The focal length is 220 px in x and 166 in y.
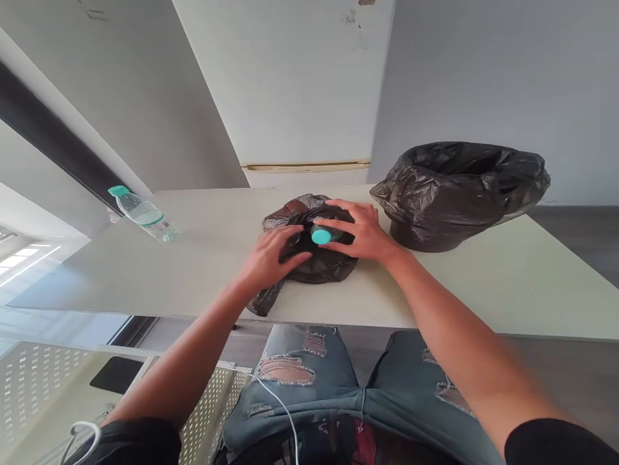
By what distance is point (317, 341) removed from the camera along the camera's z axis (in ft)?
1.708

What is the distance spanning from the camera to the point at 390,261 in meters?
0.368

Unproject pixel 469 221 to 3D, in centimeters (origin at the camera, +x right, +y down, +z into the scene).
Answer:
(24.0, -2.3, 33.0)

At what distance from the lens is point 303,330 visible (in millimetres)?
542

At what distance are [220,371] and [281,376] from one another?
385mm

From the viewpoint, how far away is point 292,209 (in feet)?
1.905

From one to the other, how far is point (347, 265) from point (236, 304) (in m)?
0.216

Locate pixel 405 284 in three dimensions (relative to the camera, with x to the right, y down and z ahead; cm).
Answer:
(15.6, 11.2, 36.1)

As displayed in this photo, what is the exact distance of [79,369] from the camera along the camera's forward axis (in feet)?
1.842

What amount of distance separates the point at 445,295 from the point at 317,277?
0.211 meters

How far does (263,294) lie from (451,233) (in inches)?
13.86

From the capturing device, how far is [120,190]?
0.465 metres

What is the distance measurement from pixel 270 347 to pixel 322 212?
44.4 centimetres

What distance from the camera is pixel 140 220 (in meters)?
0.550

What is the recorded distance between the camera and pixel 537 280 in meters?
0.429

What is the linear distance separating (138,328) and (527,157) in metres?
1.638

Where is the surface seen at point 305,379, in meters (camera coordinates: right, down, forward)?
(-0.008, 0.380, 0.437)

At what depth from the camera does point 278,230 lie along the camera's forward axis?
37.0 centimetres
